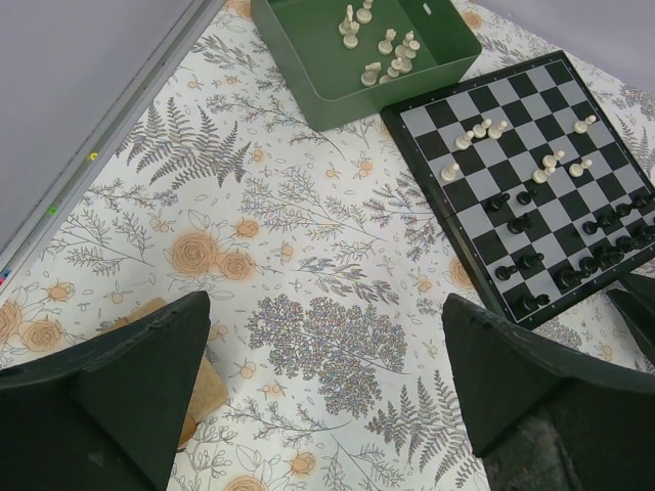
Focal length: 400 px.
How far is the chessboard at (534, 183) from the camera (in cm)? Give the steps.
Real size ≈ 28.1 cm
Edges: (477, 78), (594, 292)
Size in the image = √((594 − 477)² + (292 − 78)²) = 244 px
Distance = focal length × real size ÷ size in the image = 400 × 28.1 ÷ 244 = 46.1 cm
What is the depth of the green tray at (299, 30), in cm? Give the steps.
Real size ≈ 21.2 cm
Edges: (278, 65), (470, 65)
Size in the image = 470 − 278 = 192 px
Distance = focal length × real size ÷ size in the image = 400 × 21.2 ÷ 192 = 44.2 cm
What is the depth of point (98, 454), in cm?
7.8
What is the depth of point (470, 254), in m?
0.416
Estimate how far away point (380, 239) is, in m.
0.418
